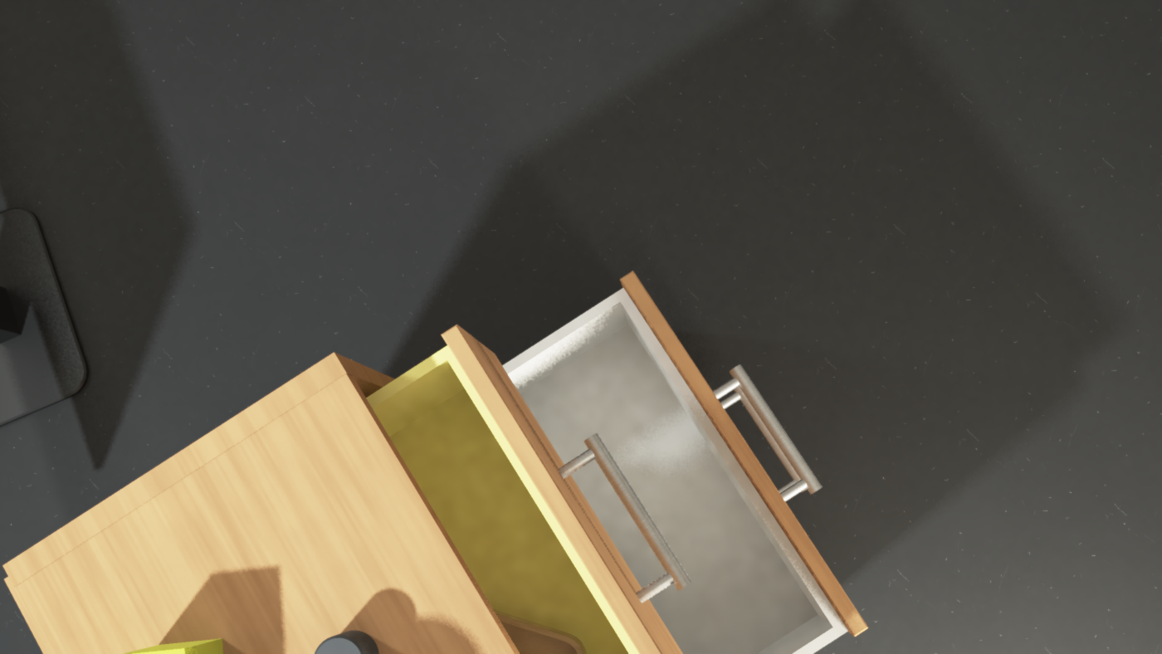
shallower of the point at x=919, y=69 and the point at x=642, y=392: point at x=642, y=392
camera-to-point at x=783, y=592 distance (meters): 1.06
the point at x=37, y=273 range from camera (meters): 1.36
estimated depth of the point at x=1134, y=100 (meters): 1.28
range to the point at x=520, y=485 (meters): 0.93
estimated depth of the point at x=11, y=392 (meters): 1.34
straight-line distance the point at x=642, y=392 to the point at x=11, y=392 (meters): 0.70
